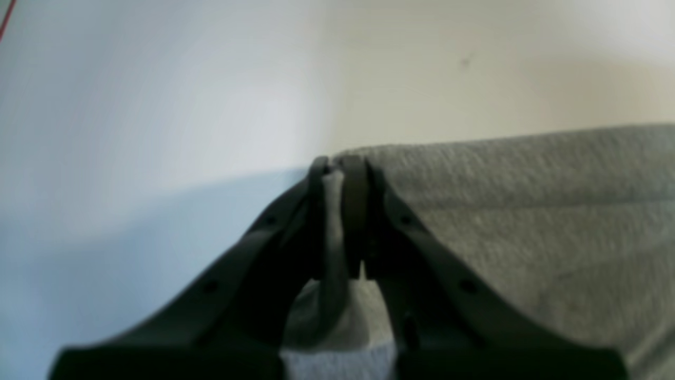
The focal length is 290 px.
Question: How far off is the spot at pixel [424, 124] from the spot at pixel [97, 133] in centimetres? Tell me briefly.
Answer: The spot at pixel [97, 133] and the spot at pixel [424, 124] are 22.6 cm apart.

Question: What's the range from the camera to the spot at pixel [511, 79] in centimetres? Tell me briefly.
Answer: In camera coordinates, the spot at pixel [511, 79] has a depth of 17.9 cm.

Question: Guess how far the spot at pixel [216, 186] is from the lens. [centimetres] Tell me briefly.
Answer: The spot at pixel [216, 186] lies at roughly 18.6 cm from the camera.

